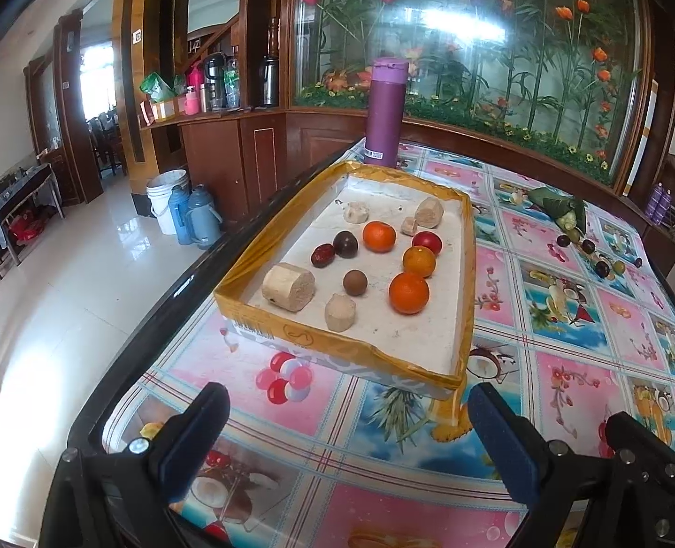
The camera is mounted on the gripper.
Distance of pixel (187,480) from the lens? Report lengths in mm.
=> 59 millimeters
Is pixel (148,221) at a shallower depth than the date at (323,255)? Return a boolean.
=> false
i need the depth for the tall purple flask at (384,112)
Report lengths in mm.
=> 441 millimeters
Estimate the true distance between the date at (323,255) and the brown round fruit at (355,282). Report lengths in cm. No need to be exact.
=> 5 centimeters
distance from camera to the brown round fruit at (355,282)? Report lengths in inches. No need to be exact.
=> 10 inches
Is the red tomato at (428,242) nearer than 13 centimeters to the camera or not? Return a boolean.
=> false
